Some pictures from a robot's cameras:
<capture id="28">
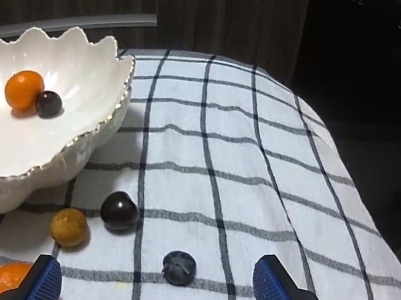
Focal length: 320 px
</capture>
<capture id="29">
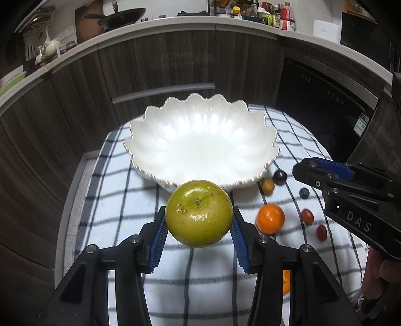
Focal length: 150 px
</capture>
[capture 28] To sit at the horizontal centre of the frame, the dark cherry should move right.
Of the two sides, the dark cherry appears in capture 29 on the right.
